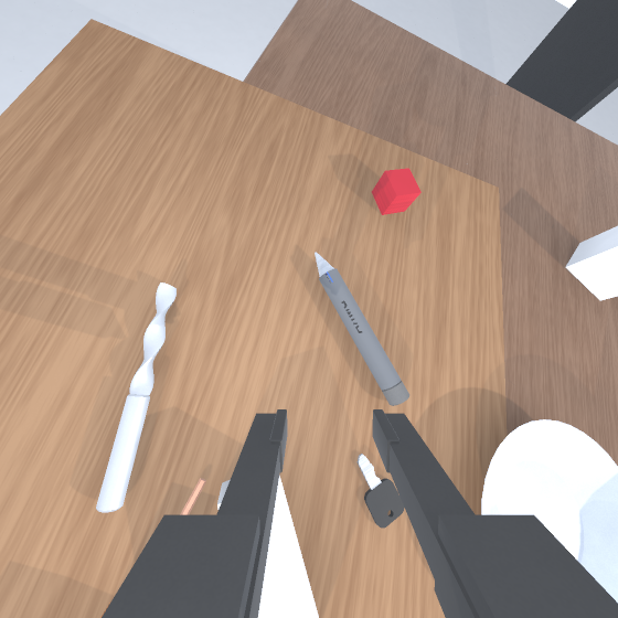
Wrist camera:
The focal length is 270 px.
- Give the horizontal offset in the image from the fingertips to the driver bit seen at column 193, row 497.
- 8 cm to the left
- Give the horizontal offset in the image from the fingertips to the drill bit seen at column 135, row 409.
- 11 cm to the left
- Give the horizontal offset in the image from the fingertips to the spot at column 447, row 126.
- 16 cm to the right
- Give the horizontal offset in the image from the fingertips to the key seen at column 380, row 496.
- 4 cm to the right
- Give the horizontal offset in the image from the fingertips to the plate seen at column 561, row 491.
- 19 cm to the right
- Give the horizontal offset in the image from the fingertips to the marker seen at column 362, row 333.
- 3 cm to the right
- Looking at the image, how far left or right of the fingertips is the cube seen at column 395, row 191?
- 7 cm to the right
